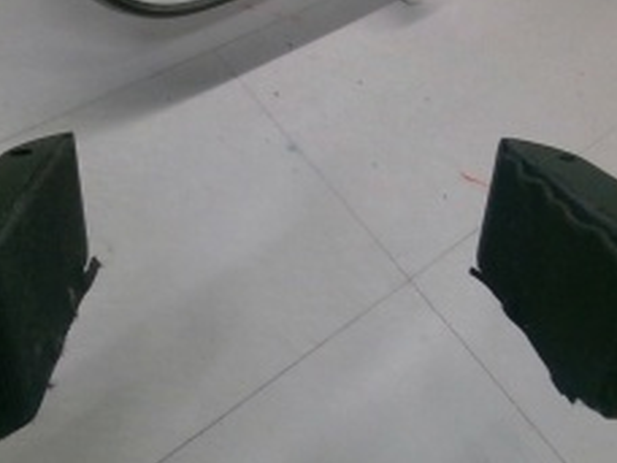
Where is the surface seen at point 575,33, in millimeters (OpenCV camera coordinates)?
(96, -72, 224)

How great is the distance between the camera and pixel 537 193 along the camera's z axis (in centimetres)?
9.4

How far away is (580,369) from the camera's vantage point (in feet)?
0.289

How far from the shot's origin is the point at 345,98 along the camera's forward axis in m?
0.184

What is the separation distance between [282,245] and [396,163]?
4.5 cm

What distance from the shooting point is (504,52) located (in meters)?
0.210

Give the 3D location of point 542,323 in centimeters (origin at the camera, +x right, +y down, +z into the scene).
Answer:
(3.6, 1.4, 9.5)

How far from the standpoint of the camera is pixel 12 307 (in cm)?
7.1

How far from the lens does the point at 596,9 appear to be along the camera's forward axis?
23.3 centimetres

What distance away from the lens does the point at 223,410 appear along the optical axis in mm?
133

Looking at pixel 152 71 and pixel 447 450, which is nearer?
pixel 447 450

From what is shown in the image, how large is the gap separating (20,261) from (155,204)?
0.259 ft

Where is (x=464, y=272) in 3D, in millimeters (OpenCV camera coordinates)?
(42, 11, 165)

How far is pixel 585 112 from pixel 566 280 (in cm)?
13.6

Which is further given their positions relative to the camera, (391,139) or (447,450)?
(391,139)

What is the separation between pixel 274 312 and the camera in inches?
5.78

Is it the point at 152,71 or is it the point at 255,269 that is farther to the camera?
the point at 152,71

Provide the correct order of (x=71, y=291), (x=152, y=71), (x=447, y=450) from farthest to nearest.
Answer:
(x=152, y=71) → (x=447, y=450) → (x=71, y=291)

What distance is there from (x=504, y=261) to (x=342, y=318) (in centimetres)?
5.5

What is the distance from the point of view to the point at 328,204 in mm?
165

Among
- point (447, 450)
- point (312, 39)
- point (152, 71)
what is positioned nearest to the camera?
point (447, 450)

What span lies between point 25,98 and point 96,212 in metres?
0.042

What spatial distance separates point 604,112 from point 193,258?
0.149 meters
